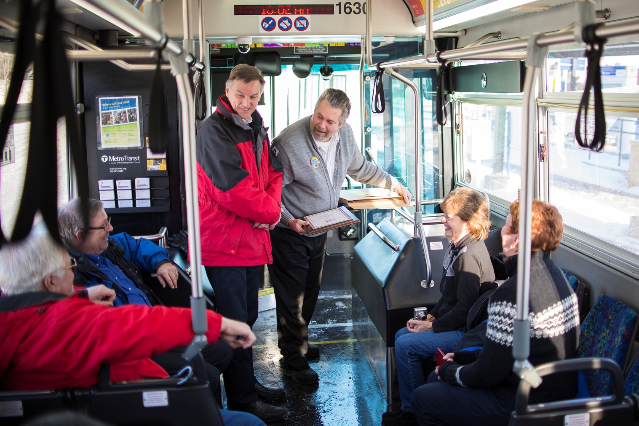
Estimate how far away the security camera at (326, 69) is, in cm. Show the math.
Edge pixels: (325, 56), (326, 80)
Physical span: about 23.9 cm
Span in pixels = sqrt((326 - 325)^2 + (80 - 56)^2) = 24 px
Focal length: about 550 px
Depth = focal length * physical span / span in pixels = 550 * 23.9 / 24 = 547.7 cm
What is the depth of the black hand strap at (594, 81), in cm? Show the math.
Edge pixels: (591, 24), (590, 148)
Physical span: about 32.2 cm
Span in pixels = sqrt((591 - 590)^2 + (148 - 24)^2) = 124 px
Depth = focal length * physical span / span in pixels = 550 * 32.2 / 124 = 142.8 cm
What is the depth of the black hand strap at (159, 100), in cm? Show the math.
Edge pixels: (158, 48), (158, 153)
Physical span: about 26.4 cm
Span in pixels = 153 - 48 = 105 px
Depth = focal length * physical span / span in pixels = 550 * 26.4 / 105 = 138.3 cm
